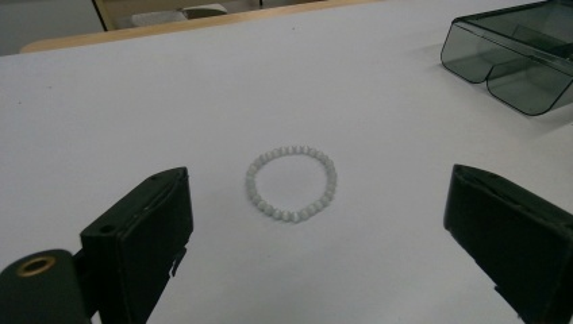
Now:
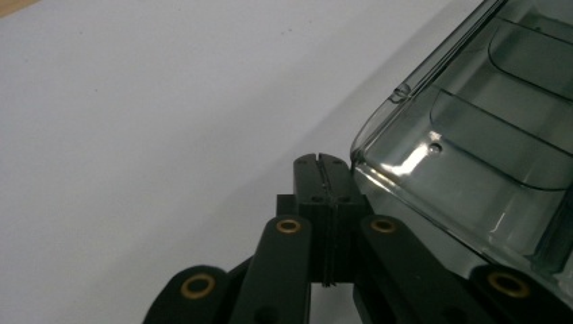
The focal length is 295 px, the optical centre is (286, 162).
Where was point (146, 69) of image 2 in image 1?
[294, 61]
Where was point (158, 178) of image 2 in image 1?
[298, 102]
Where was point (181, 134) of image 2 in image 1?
[311, 90]
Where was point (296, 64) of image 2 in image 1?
[377, 77]
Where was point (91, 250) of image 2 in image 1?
[262, 119]
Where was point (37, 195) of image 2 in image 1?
[236, 95]
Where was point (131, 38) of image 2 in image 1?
[286, 47]
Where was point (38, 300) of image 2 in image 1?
[237, 128]
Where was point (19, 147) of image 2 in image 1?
[227, 77]
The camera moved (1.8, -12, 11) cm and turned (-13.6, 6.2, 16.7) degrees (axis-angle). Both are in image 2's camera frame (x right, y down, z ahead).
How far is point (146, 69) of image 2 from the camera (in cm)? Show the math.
Match in image 1: (294, 61)
Lens distortion: small
Without the rotation = (294, 61) rotated by (13.6, -6.2, -16.7) degrees = (217, -19)
Disparity in y = -19 - 69 = -88 px
Pixels from centre = -19 - 162 = -181 px
Depth = (focal length · move down - pixels from centre · move ahead) / disparity = (295 · (-12) - (-181) · 11) / (-88) = (-3540 - (-1991)) / (-88) = -1549 / (-88) = 17.6 cm
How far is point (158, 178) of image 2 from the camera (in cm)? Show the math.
Match in image 1: (298, 102)
Lens distortion: small
Without the rotation = (298, 102) rotated by (13.6, -6.2, -16.7) degrees = (236, 28)
Disparity in y = 28 - 178 = -150 px
Pixels from centre = 28 - 162 = -134 px
Depth = (focal length · move down - pixels from centre · move ahead) / disparity = (295 · (-12) - (-134) · 11) / (-150) = (-3540 - (-1474)) / (-150) = -2066 / (-150) = 13.8 cm
